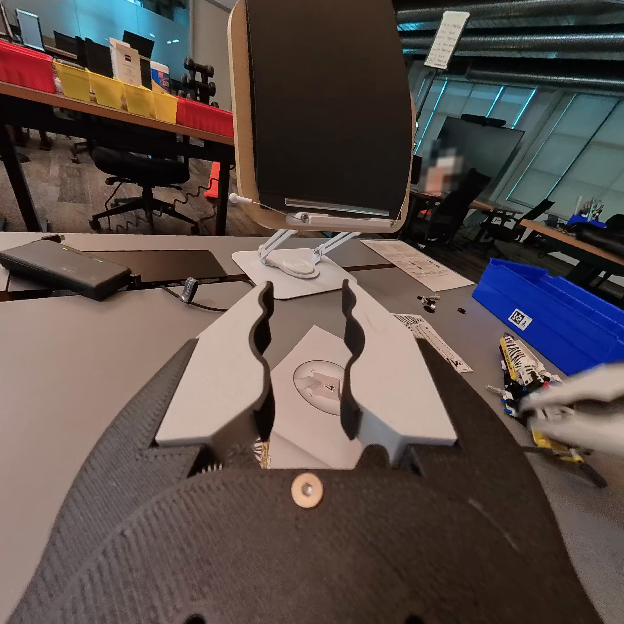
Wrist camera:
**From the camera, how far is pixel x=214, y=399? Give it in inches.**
2.8in

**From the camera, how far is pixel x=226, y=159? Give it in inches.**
58.9in

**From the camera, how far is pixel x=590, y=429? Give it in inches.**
6.9in

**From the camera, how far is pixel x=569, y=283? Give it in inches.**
25.2in

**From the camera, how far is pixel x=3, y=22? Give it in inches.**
100.2in

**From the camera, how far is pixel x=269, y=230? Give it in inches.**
102.4in

